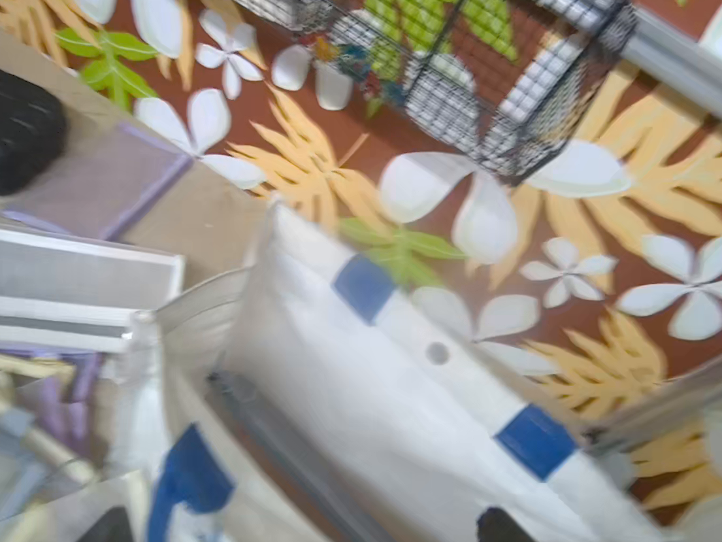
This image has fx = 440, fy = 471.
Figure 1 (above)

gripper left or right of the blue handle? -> Right.
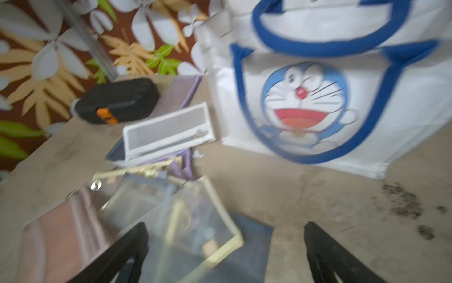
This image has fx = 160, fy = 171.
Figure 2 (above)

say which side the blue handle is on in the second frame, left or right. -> Right.
